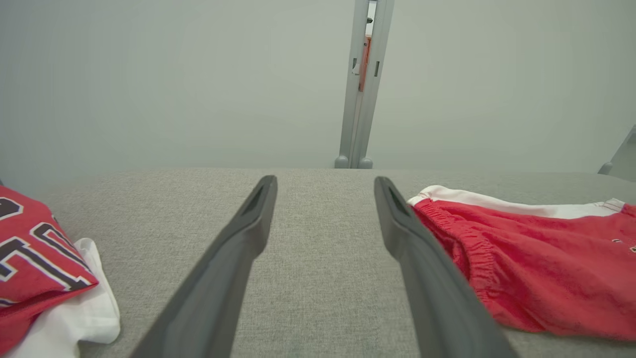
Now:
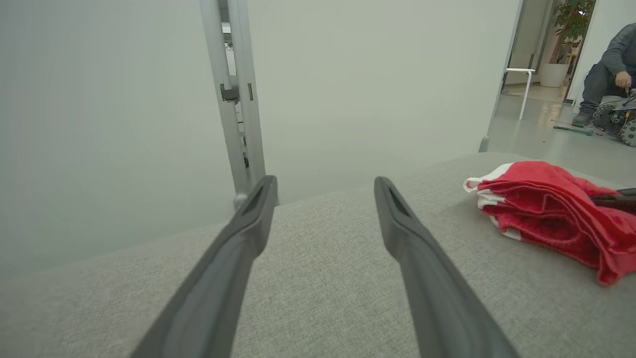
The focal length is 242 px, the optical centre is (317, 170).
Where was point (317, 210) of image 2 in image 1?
[425, 178]
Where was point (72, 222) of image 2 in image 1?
[221, 145]
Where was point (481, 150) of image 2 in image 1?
[600, 172]
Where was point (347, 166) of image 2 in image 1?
[443, 155]
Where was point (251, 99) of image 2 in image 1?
[375, 76]
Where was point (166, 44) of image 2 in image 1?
[321, 17]
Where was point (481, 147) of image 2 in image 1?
[601, 170]
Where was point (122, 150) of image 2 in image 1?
[268, 99]
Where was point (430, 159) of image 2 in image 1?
[535, 170]
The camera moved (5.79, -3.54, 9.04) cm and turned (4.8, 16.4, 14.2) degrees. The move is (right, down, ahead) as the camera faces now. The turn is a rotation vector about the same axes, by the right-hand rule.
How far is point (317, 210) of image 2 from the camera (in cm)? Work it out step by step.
Same point in image 1: (425, 178)
Lens distortion: small
Corrected for the turn = (425, 178) rotated by (-4.8, -16.4, -14.2) degrees = (351, 180)
Disparity in x = 351 − 317 = 34 px
Pixels from centre = 351 − 317 = 34 px
Depth = (focal length × move right − pixels from centre × move ahead) / disparity = (242 × 5.79 − 34 × 9.04) / 34 = (1401.18 − 307.36) / 34 = 1093.82 / 34 = 32.2 cm
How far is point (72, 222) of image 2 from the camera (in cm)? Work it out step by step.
Same point in image 1: (221, 145)
Lens distortion: too large to triangulate
Depth ≈ 46.4 cm
